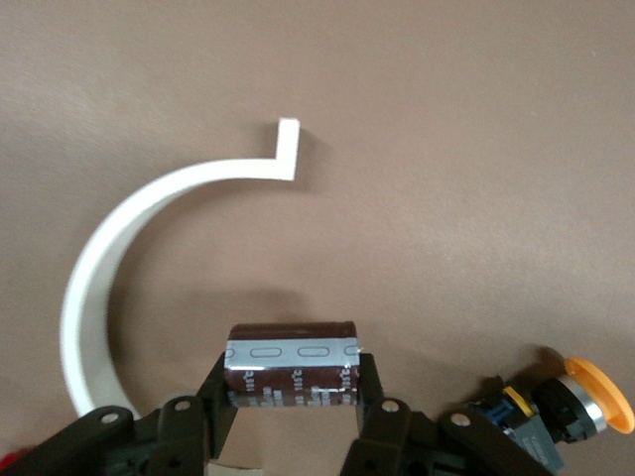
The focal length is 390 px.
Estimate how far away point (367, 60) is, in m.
0.179
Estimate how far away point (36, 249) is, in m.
0.174
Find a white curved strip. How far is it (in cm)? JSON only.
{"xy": [119, 257], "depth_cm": 17.1}
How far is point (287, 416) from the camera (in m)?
0.193
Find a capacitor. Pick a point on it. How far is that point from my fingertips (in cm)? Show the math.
Where the fingertips would meet: at (296, 387), depth ≈ 16.4 cm
Capacitor: at (292, 361), depth ≈ 13.3 cm
Ahead = object depth - fingertip depth = 13.3 - 16.4 = -3.1 cm
Right of the fingertips ≈ 0.1 cm
Down from the fingertips ≈ -2.1 cm
Total distance = √(ahead² + right² + down²) = √((-3.1)² + 0.1² + (-2.1)²) = 3.7 cm
